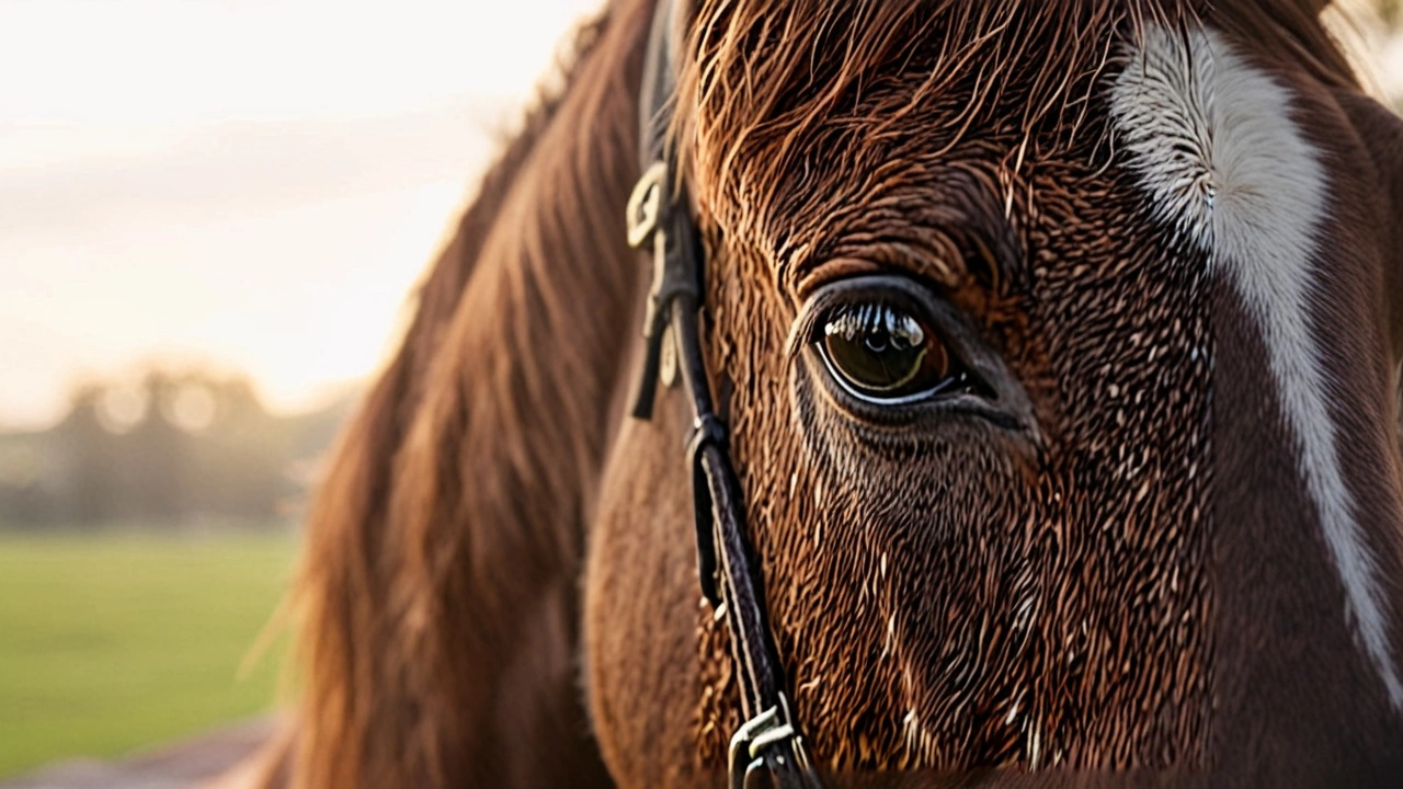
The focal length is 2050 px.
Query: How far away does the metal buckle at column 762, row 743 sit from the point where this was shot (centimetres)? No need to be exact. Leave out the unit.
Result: 58
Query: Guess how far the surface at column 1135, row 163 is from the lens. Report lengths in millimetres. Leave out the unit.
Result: 519
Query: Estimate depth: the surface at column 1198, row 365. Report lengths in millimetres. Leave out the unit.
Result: 507
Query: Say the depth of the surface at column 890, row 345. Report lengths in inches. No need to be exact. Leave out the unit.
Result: 21
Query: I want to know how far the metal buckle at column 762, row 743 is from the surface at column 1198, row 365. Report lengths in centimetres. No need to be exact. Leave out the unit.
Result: 17
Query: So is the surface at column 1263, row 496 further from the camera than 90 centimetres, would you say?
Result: Nope.
